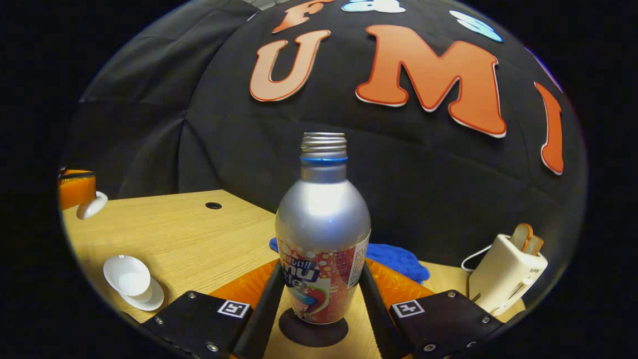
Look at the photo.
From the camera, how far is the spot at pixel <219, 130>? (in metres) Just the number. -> 0.554
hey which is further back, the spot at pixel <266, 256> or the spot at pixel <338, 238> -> spot at pixel <266, 256>
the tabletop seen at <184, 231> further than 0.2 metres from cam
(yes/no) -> yes
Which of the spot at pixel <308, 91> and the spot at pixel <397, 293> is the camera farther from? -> spot at pixel <308, 91>
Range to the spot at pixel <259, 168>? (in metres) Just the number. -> 0.550
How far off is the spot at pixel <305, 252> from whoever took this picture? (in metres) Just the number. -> 0.091
